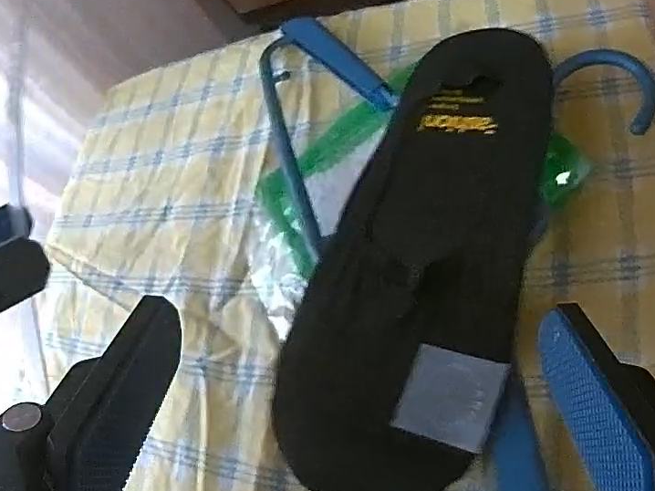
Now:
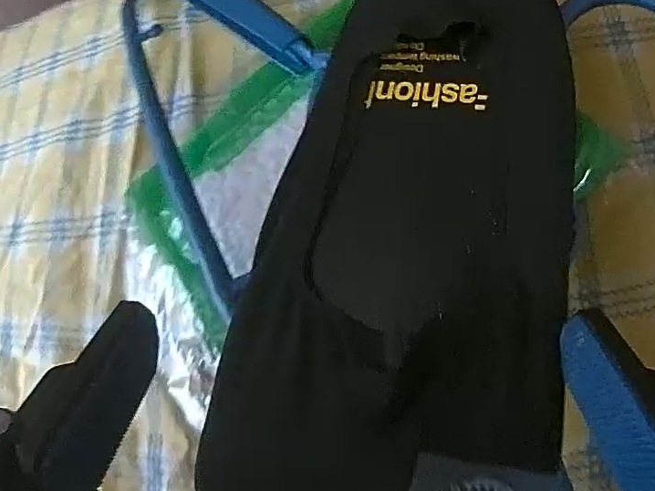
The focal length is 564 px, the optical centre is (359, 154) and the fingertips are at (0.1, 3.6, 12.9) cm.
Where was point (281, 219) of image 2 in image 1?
[355, 201]
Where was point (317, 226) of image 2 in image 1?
[376, 205]
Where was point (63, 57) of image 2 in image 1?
[212, 90]
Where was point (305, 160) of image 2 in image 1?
[374, 164]
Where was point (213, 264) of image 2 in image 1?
[311, 231]
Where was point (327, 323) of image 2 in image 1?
[375, 263]
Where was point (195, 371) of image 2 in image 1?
[290, 302]
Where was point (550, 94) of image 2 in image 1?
[536, 126]
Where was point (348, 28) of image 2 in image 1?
[412, 80]
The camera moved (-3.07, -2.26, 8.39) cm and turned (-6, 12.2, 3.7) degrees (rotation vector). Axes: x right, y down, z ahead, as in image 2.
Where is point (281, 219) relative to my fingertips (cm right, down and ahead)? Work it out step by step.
Match in image 1: (355, 201)
Lens distortion: small
With the camera's turn undone = (355, 201) rotated by (6, -12.2, -3.7) degrees = (234, 146)
Parallax in y = 146 - 219 = -73 px
Pixels from centre = 146 - 154 = -8 px
Depth = (focal length * move down - pixels from centre * move ahead) / parallax = (564 * (-2.26) - (-8) * 8.39) / (-73) = (-1274.64 - (-67.12)) / (-73) = -1207.52 / (-73) = 16.5 cm
Right of the camera = (x - centre x) * depth / focal length = (281 - 359) * 16.5 / 564 = -2.3 cm
Down from the camera = (y - centre y) * depth / focal length = (219 - 154) * 16.5 / 564 = 1.9 cm
Offset = (right, down, depth) - fingertips = (-2.3, 1.9, 16.5) - (0.1, 3.6, 12.9) = (-2.4, -1.7, 3.6) cm
Is that point where the fingertips would close? no
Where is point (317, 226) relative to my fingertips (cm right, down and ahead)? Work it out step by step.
Match in image 1: (376, 205)
Lens distortion: small
With the camera's turn undone = (376, 205) rotated by (6, -12.2, -3.7) degrees = (256, 149)
Parallax in y = 149 - 226 = -77 px
Pixels from centre = 149 - 154 = -5 px
Depth = (focal length * move down - pixels from centre * move ahead) / parallax = (564 * (-2.26) - (-5) * 8.39) / (-77) = (-1274.64 - (-41.95)) / (-77) = -1232.69 / (-77) = 16.0 cm
Right of the camera = (x - centre x) * depth / focal length = (317 - 359) * 16.0 / 564 = -1.2 cm
Down from the camera = (y - centre y) * depth / focal length = (226 - 154) * 16.0 / 564 = 2.0 cm
Offset = (right, down, depth) - fingertips = (-1.2, 2.0, 16.0) - (0.1, 3.6, 12.9) = (-1.3, -1.6, 3.1) cm
Is that point where the fingertips would close? no
